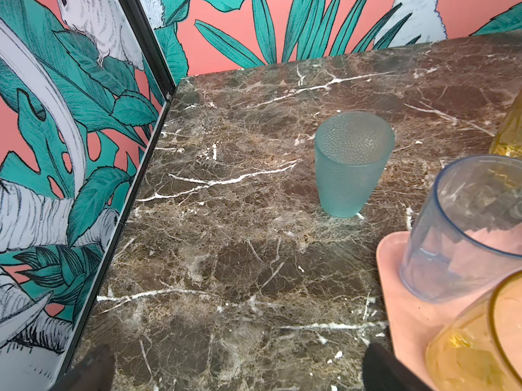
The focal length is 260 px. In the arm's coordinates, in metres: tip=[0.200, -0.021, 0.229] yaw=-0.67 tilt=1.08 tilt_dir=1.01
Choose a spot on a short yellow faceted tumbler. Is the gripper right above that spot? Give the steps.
Short yellow faceted tumbler: pixel (490, 349)
Spot straight below the gripper: (273, 387)
Offset right in the picture ≈ 0.134 m
Offset up in the picture ≈ 0.009 m
Picture right, in the arm's axes = (cos(yaw), sin(yaw)) = (cos(-0.67), sin(-0.67)) = (0.784, -0.621)
Picture up, in the arm's axes = (-sin(yaw), cos(yaw)) = (0.621, 0.784)
Move = offset right * picture right + offset up * picture up = 0.134 * (0.784, -0.621) + 0.009 * (0.621, 0.784) = (0.111, -0.076) m
New position = tip + move = (0.200, -0.021) + (0.111, -0.076) = (0.311, -0.097) m
Length of the move = sqrt(0.111^2 + (-0.076)^2) = 0.135 m
Lined up (within 0.02 m)? 0.135 >= 0.02, so no
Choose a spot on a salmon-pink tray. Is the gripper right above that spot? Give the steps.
Salmon-pink tray: pixel (418, 318)
Spot straight below the gripper: (273, 387)
Offset right in the picture ≈ 0.160 m
Offset up in the picture ≈ 0.054 m
Picture right, in the arm's axes = (cos(yaw), sin(yaw)) = (cos(-0.67), sin(-0.67)) = (0.784, -0.621)
Picture up, in the arm's axes = (-sin(yaw), cos(yaw)) = (0.621, 0.784)
Move = offset right * picture right + offset up * picture up = 0.160 * (0.784, -0.621) + 0.054 * (0.621, 0.784) = (0.159, -0.057) m
New position = tip + move = (0.200, -0.021) + (0.159, -0.057) = (0.359, -0.078) m
Length of the move = sqrt(0.159^2 + (-0.057)^2) = 0.169 m
Lined up (within 0.02 m)? 0.169 >= 0.02, so no
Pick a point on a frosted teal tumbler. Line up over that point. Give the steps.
Frosted teal tumbler: pixel (354, 137)
Spot straight below the gripper: (273, 387)
Offset right in the picture ≈ 0.115 m
Offset up in the picture ≈ 0.206 m
Picture right, in the arm's axes = (cos(yaw), sin(yaw)) = (cos(-0.67), sin(-0.67)) = (0.784, -0.621)
Picture up, in the arm's axes = (-sin(yaw), cos(yaw)) = (0.621, 0.784)
Move = offset right * picture right + offset up * picture up = 0.115 * (0.784, -0.621) + 0.206 * (0.621, 0.784) = (0.218, 0.090) m
New position = tip + move = (0.200, -0.021) + (0.218, 0.090) = (0.418, 0.069) m
Length of the move = sqrt(0.218^2 + 0.090^2) = 0.236 m
Lined up before moving (within 0.02 m)? 0.236 >= 0.02, so no
